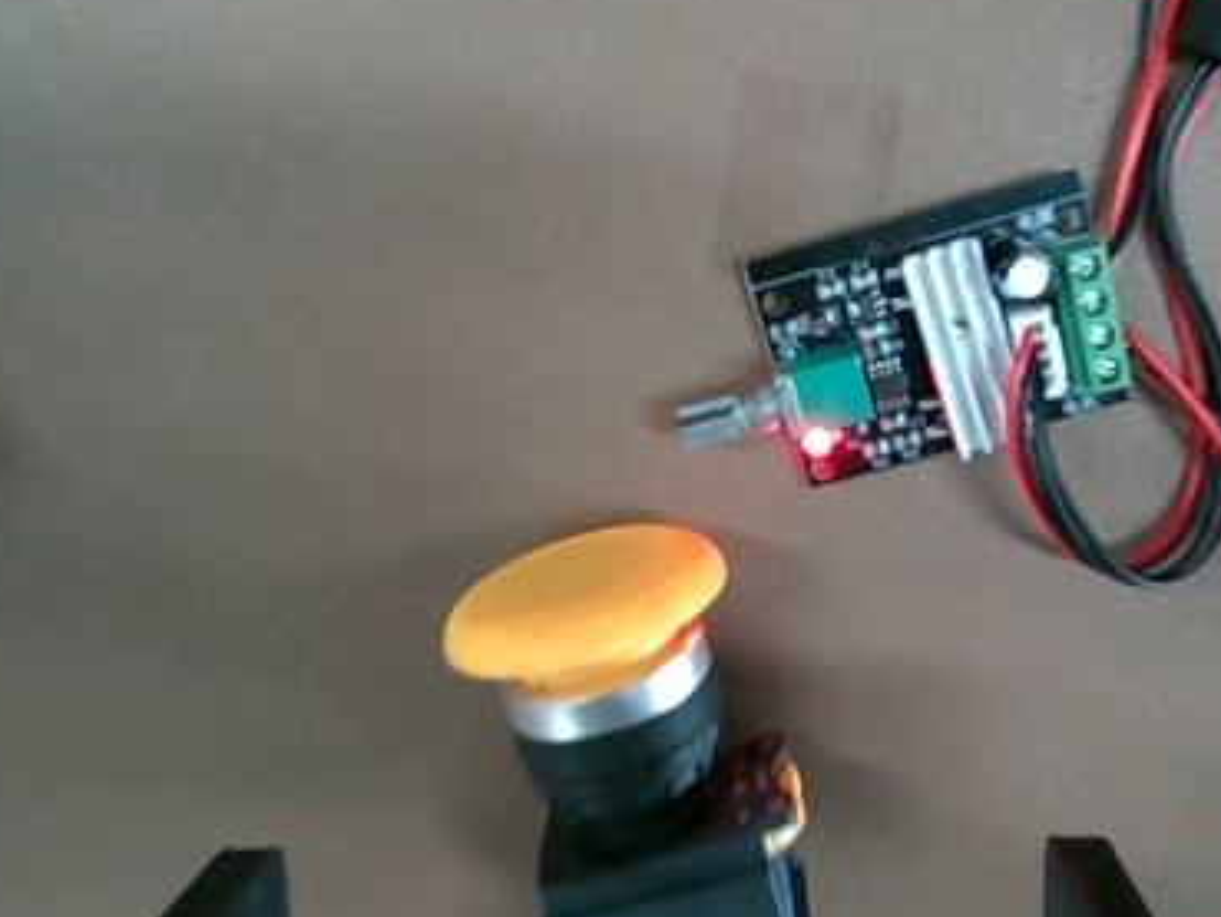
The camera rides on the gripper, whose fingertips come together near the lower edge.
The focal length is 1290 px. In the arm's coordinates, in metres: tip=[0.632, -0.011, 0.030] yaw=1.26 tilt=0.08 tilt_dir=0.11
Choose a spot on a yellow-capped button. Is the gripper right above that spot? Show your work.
Yellow-capped button: pixel (630, 819)
Spot straight below the gripper: (676, 834)
Gap right in the picture ≈ -0.006 m
Gap up in the picture ≈ 0.002 m
Picture right, in the arm's axes = (cos(yaw), sin(yaw)) = (cos(1.26), sin(1.26)) = (0.306, 0.952)
Picture up, in the arm's axes = (-sin(yaw), cos(yaw)) = (-0.952, 0.306)
Move = gap right × picture right + gap up × picture up = -0.006 × (0.306, 0.952) + 0.002 × (-0.952, 0.306) = (-0.004, -0.005) m
Target = tip + move = (0.632, -0.011) + (-0.004, -0.005) = (0.628, -0.016) m
Distance to move = √((-0.004)² + (-0.005)²) = 0.006 m
Lined up (within 0.02 m)? 0.006 < 0.02, so yes
